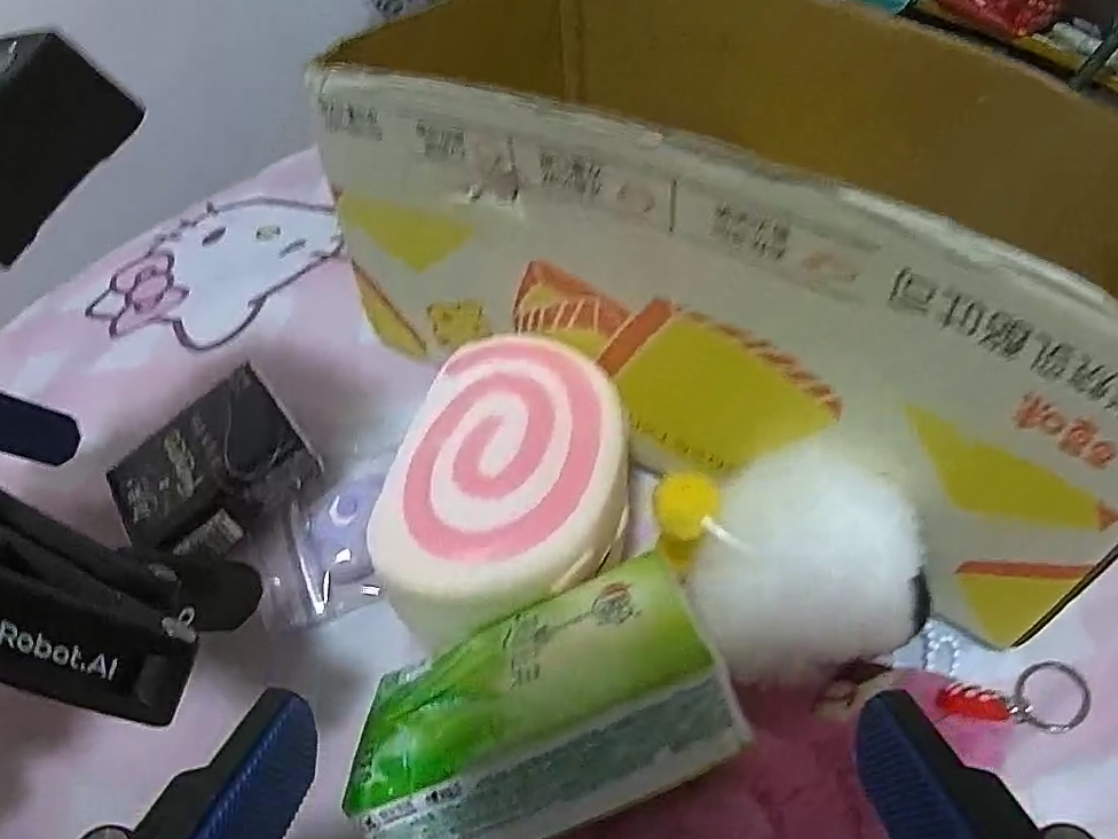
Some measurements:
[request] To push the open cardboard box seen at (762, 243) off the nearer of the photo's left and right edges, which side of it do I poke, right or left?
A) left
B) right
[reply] A
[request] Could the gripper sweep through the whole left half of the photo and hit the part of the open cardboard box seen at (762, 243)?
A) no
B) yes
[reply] A
